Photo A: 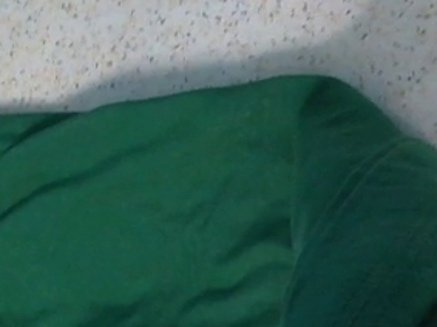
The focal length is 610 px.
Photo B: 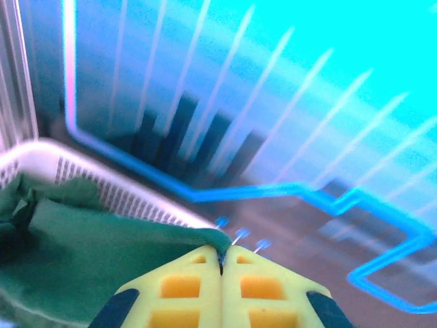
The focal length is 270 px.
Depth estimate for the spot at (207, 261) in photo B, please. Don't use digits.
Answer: Eight centimetres.
